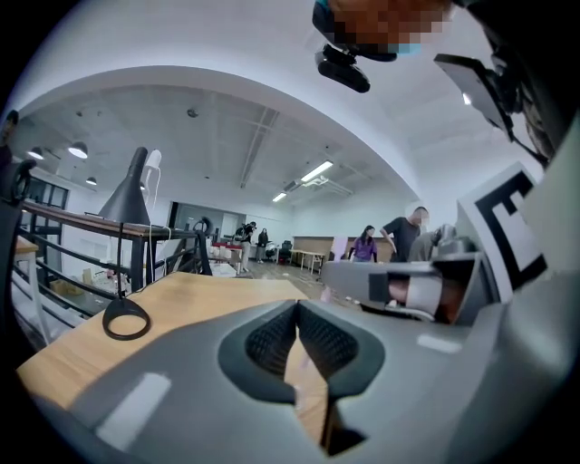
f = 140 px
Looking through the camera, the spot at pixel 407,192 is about 1.890 m away.
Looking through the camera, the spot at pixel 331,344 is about 0.065 m away.
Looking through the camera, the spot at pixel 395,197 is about 2.626 m away.
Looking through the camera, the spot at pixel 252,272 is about 3.750 m away.
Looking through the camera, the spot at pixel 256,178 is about 4.889 m away.
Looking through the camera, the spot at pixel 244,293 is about 0.640 m away.
